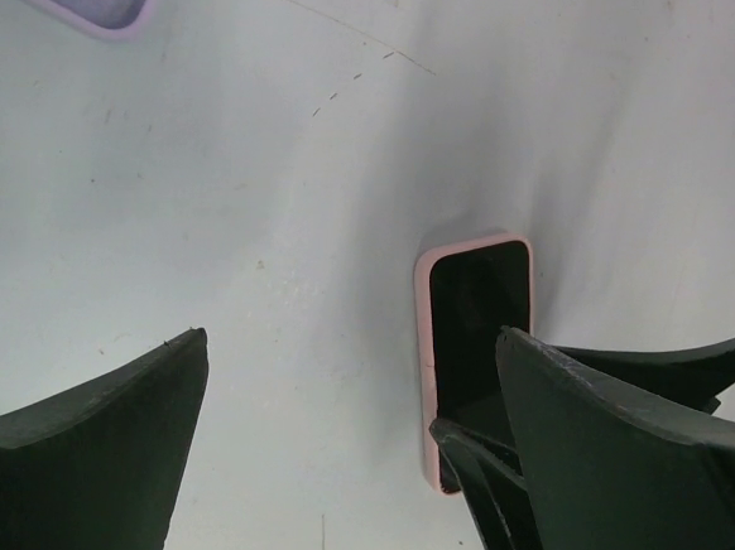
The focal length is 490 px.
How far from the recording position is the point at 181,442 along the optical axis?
12.4 centimetres

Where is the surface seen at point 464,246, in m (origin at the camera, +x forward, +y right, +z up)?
(0.261, 0.050, 0.015)

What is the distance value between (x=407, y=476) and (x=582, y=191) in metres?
0.20

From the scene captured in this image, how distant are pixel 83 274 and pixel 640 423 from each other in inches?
7.29

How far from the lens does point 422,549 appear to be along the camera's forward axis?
0.975 ft

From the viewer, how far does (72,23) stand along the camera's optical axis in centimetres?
16.7

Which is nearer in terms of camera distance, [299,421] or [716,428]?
[716,428]

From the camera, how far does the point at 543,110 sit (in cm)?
28.1

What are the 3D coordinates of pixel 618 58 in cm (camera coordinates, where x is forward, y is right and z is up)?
(30.1, 15.2, 13.1)

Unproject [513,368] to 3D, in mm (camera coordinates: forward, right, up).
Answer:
(136, 40, -25)

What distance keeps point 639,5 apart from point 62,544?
37.3cm

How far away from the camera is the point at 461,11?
0.24 metres

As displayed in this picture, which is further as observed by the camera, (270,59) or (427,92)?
(427,92)

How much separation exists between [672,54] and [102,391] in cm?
38.0

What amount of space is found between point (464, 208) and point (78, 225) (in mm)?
182

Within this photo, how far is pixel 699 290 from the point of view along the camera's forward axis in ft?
1.30

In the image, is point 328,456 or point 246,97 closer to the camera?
point 246,97

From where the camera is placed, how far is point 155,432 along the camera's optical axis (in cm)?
10.8

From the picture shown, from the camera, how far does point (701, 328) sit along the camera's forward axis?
1.343 feet

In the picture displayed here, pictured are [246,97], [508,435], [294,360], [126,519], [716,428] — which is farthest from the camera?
[508,435]

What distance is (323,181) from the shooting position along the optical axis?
0.739 ft

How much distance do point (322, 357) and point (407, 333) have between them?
0.05m

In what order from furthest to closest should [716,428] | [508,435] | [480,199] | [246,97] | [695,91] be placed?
[695,91], [508,435], [480,199], [246,97], [716,428]
